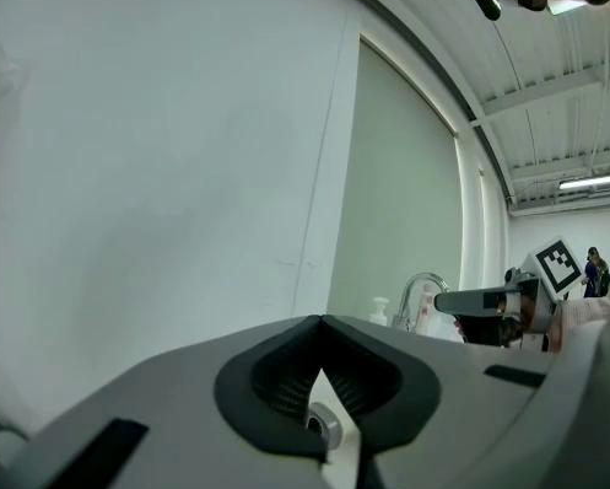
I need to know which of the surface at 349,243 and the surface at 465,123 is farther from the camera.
The surface at 465,123.
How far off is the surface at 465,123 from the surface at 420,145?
~0.993 meters.
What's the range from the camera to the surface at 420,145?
~0.979 meters.
